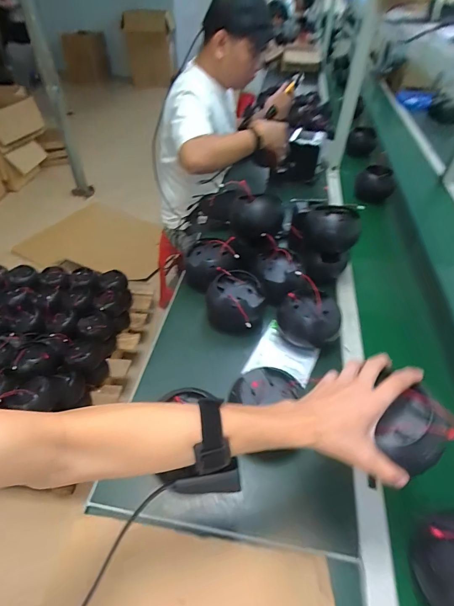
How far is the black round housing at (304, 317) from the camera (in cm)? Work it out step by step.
Edges: (276, 319), (340, 319)
True size ≈ 13.7 cm
Size in pixels = 340 - 276 = 64 px
Focal length ≈ 330 px
Depth = focal length × true size / size in pixels = 330 × 13.7 / 64 = 70.6 cm
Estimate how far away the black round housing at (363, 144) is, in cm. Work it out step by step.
Edges: (361, 126), (361, 158)
True size ≈ 13.5 cm
Size in pixels = 158 - 126 = 32 px
Depth = focal length × true size / size in pixels = 330 × 13.5 / 32 = 139.2 cm
